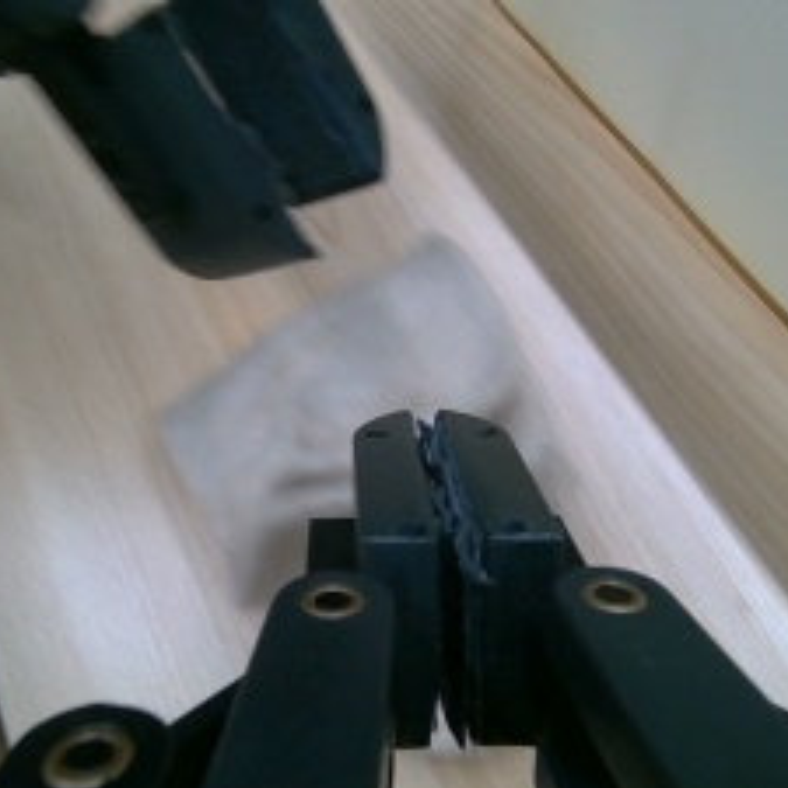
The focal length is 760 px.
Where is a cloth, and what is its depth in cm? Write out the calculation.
Pixel: (401, 344)
Endpoints: (191, 485), (519, 353)
Size in pixels = sqrt((519 - 191)^2 + (485 - 353)^2) = 354 px
Physical size: about 8.9 cm
Distance from the camera = focal length * physical size / size in pixels = 760 * 8.9 / 354 = 19.1 cm
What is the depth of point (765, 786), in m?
0.043
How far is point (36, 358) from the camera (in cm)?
20.9
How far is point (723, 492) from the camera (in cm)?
17.7
